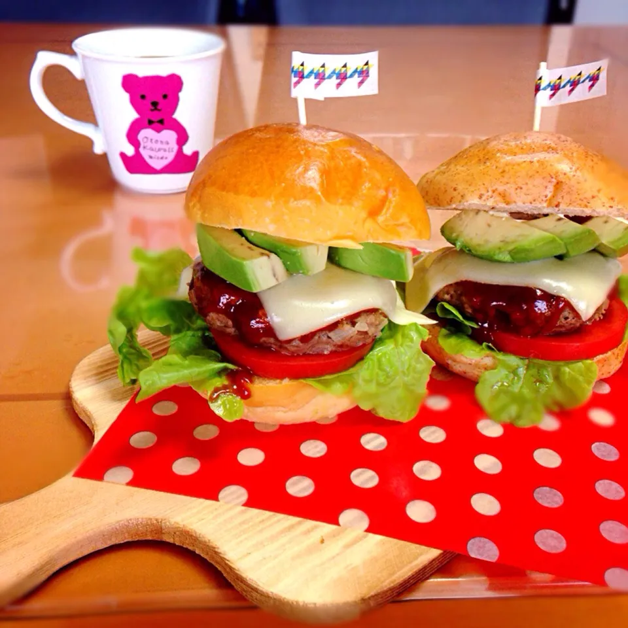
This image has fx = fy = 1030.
- how far apart the golden top bun located at x=307, y=188 and the beef patty located at x=258, y=324
(in cm) Tell me briefly.
- Close to 6.1 centimeters.
- Any idea how far the hamburger located at x=287, y=283 is from the tomato slice located at x=286, y=362 (cm)? Tell me briefly.
- approx 3.3 centimeters
- I need the width of the white ceramic mug. (in cm) Tell me briefly.
- Just about 8.8 centimeters.
- Okay, and how long is the beef patty located at x=258, y=324 (cm)? Answer in a sentence.
- I'd guess 7.8 centimeters.
- Compute the depth of the white ceramic mug in camera coordinates. (in cm) Tell me briefly.
- About 55.2 centimeters.
